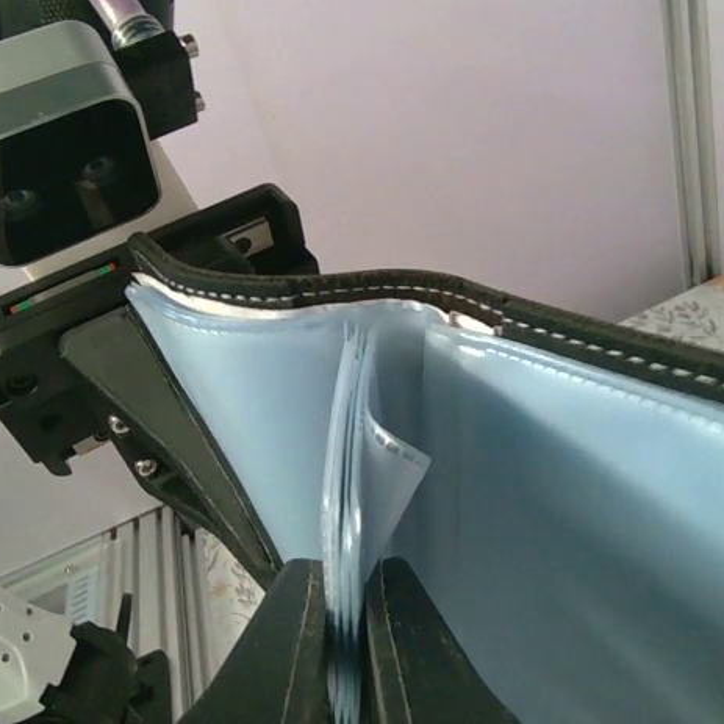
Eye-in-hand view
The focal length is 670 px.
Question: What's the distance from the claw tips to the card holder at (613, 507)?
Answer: 0.04 m

